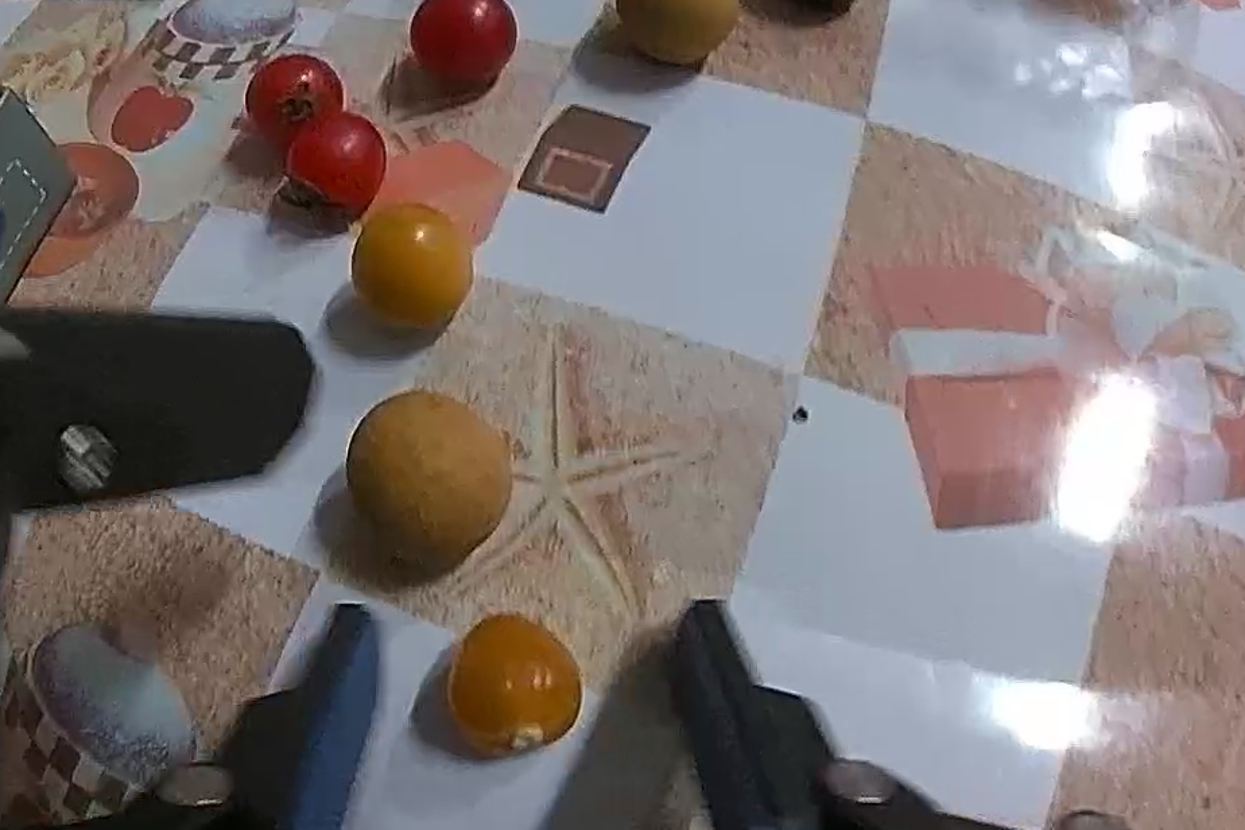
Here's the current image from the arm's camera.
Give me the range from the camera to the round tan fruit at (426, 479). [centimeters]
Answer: 12.4
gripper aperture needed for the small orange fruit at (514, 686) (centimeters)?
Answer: 2.0
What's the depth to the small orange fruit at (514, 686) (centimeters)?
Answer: 11.4
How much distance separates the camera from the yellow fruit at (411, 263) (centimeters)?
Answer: 14.0
